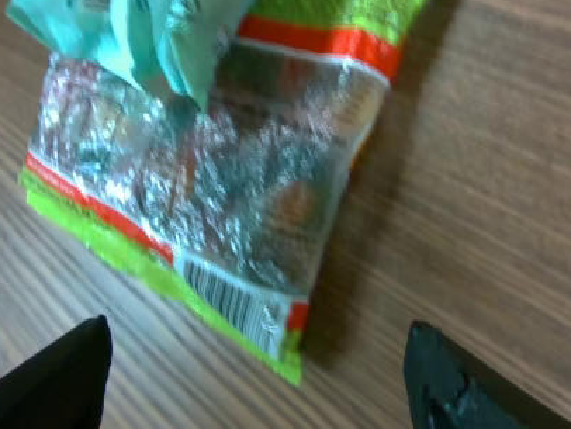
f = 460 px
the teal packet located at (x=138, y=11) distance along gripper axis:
4.7 cm
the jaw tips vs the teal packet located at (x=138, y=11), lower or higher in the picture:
Lower
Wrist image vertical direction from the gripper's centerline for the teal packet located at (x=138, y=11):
Up
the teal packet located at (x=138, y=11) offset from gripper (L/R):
3.0 cm to the left
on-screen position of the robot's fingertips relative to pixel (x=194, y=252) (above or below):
Below
